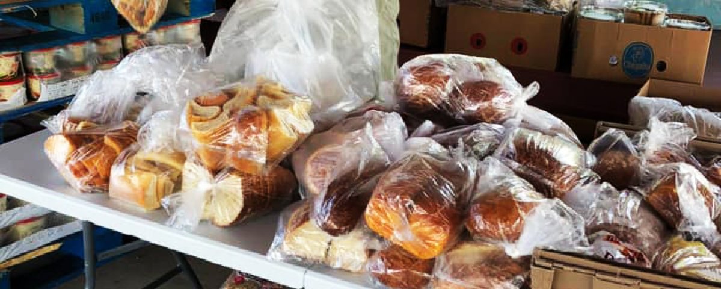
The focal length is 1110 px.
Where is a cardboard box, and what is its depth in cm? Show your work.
Position in the image: (638, 52)
Edge pixels: (574, 50), (708, 53)
Size in the image = √((708 - 574)² + (53 - 50)²) = 134 px
Actual size ≈ 43.9 cm
Depth = focal length × actual size / size in the image = 1110 × 43.9 / 134 = 363.6 cm
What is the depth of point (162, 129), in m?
2.375
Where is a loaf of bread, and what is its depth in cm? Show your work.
Position in the image: (247, 126)
Edge pixels: (191, 131), (309, 118)
Size in the image = √((309 - 191)² + (131 - 118)²) = 119 px
Actual size ≈ 24.5 cm
Depth = focal length × actual size / size in the image = 1110 × 24.5 / 119 = 228.5 cm
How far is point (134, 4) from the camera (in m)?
3.200
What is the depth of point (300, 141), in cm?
231.6
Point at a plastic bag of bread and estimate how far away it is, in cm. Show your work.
Position in the image: (460, 89)
Edge pixels: (395, 84), (535, 94)
Size in the image = √((535 - 395)² + (94 - 84)²) = 140 px
Actual size ≈ 31.8 cm
Depth = focal length × actual size / size in the image = 1110 × 31.8 / 140 = 252.1 cm
